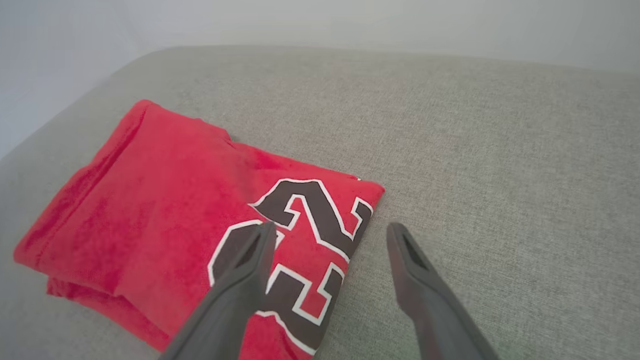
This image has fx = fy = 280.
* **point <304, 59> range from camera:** 37.2 centimetres
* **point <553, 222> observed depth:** 16.1 centimetres
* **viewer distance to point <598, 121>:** 20.4 centimetres
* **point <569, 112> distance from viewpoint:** 21.5 centimetres
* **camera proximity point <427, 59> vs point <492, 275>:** point <492, 275>
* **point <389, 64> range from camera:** 32.3 centimetres
